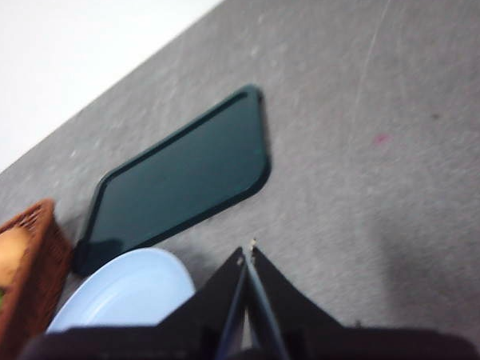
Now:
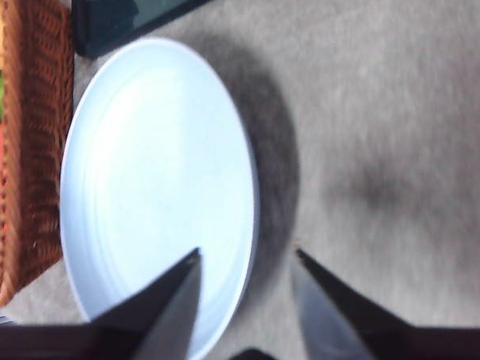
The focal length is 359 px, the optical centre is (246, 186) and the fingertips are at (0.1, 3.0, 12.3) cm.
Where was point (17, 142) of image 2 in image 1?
[2, 334]
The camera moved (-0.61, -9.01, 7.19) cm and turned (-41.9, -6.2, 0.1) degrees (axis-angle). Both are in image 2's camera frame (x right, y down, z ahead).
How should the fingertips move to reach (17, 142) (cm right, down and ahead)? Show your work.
In image 1: (2, 334)
Lens distortion: small
With the camera's turn undone = (2, 334) rotated by (41.9, 6.2, -0.1) degrees = (60, 58)
Parallax in y = 58 − 142 = -84 px
Pixels from centre = 58 − 186 = -128 px
Depth = (focal length × move down − pixels from centre × move ahead) ÷ parallax = (359 × (-9.01) − (-128) × 7.19) ÷ (-84) = (-3234.59 − (-920.32)) ÷ (-84) = -2314.27 ÷ (-84) = 27.6 cm
Right of the camera = (x − centre x) × depth ÷ focal length = (17 − 246) × 27.6 ÷ 359 = -17.6 cm
Down from the camera = (y − centre y) × depth ÷ focal length = (142 − 186) × 27.6 ÷ 359 = -3.4 cm
Offset = (right, down, depth) − fingertips = (-17.6, -3.4, 27.6) − (0.1, 3.0, 12.3) = (-17.7, -6.4, 15.3) cm
Would the fingertips close on that exact spot? no
